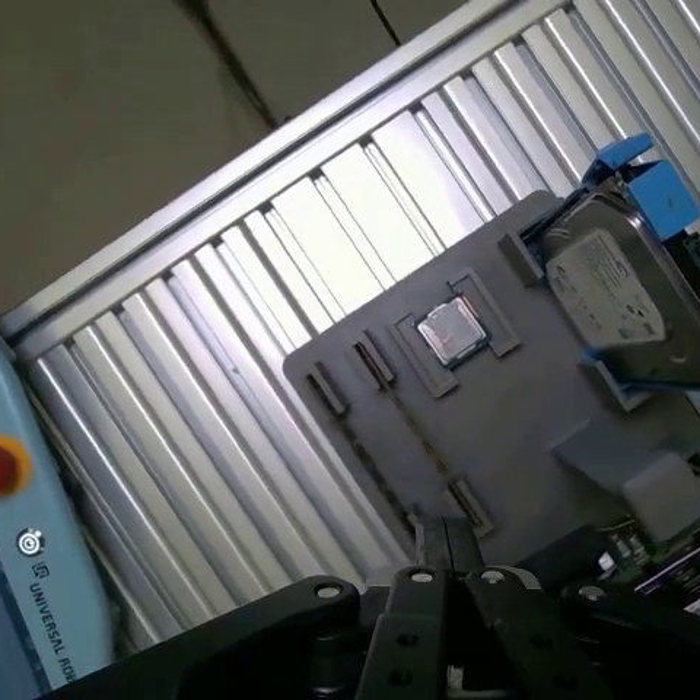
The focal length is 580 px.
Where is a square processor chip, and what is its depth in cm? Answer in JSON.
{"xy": [451, 328], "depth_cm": 35.6}
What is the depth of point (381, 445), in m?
0.367
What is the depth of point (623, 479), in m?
0.243
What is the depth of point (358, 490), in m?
0.374
